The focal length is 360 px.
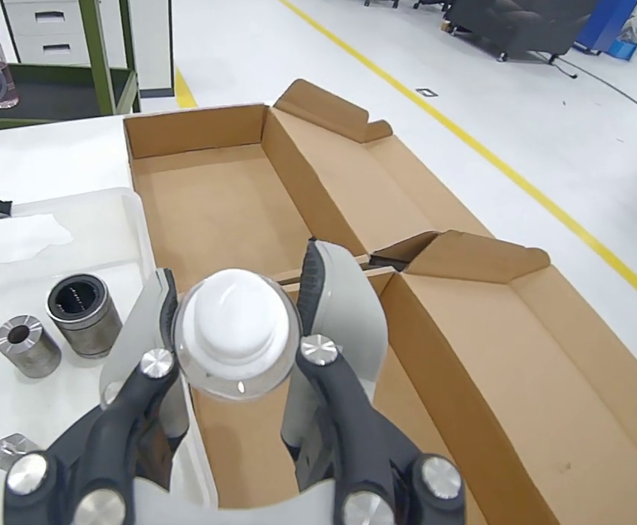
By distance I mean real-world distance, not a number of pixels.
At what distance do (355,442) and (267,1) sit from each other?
4.05 meters

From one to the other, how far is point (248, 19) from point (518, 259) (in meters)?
3.19

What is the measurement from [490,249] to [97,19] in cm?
80.6

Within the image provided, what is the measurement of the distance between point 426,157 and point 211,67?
139.1cm

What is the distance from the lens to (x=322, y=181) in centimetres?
44.0

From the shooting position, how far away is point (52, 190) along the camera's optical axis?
436mm

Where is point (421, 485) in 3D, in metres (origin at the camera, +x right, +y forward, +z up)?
(0.020, 0.071, -0.043)

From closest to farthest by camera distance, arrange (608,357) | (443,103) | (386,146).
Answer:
1. (608,357)
2. (386,146)
3. (443,103)

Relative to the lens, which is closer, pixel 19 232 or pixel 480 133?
pixel 19 232

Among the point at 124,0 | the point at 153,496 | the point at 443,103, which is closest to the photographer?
the point at 153,496

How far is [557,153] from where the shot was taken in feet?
7.33

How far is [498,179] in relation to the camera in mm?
1854

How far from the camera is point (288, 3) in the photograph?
3.33 metres

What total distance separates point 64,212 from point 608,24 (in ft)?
16.82

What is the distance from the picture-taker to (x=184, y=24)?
2.56 meters

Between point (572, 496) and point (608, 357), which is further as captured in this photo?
point (608, 357)

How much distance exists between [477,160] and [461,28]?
7.900 ft

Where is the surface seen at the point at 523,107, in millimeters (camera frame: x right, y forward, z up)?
(1355, 2607, 1032)

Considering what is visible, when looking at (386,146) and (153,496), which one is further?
(386,146)

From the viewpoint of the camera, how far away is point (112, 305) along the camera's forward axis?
29.5 cm

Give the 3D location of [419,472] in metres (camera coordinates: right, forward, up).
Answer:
(0.020, 0.073, -0.042)

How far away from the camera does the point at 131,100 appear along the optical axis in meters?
0.96

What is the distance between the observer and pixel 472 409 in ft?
1.01
